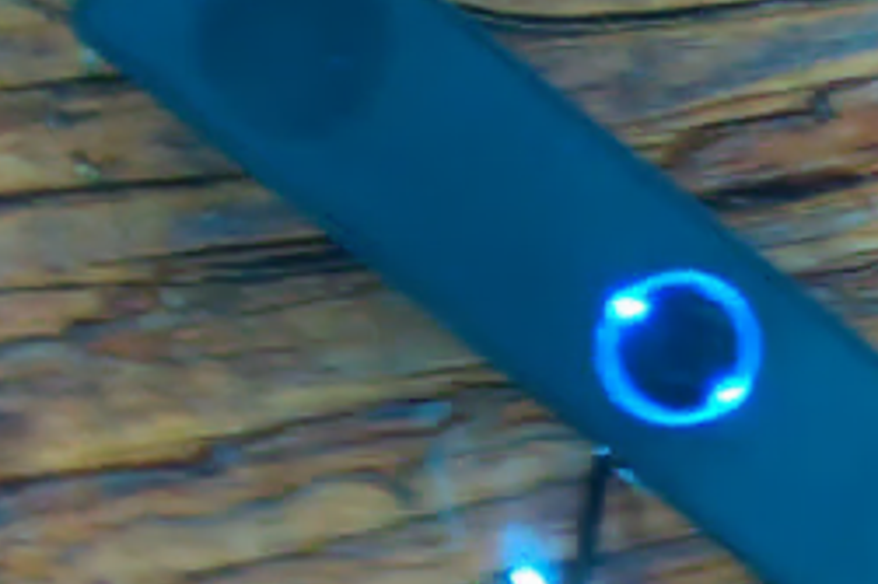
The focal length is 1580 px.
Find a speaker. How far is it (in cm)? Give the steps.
Position in the image: (253, 12)
Endpoints: (589, 436), (743, 241)
Span in the image = √((743 − 589)² + (436 − 241)²) = 248 px
Actual span ≈ 5.8 cm
Distance = focal length × actual span / span in the image = 1580 × 5.8 / 248 = 37.0 cm
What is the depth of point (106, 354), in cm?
41.5
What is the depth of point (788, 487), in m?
0.369
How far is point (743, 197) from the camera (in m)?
0.421
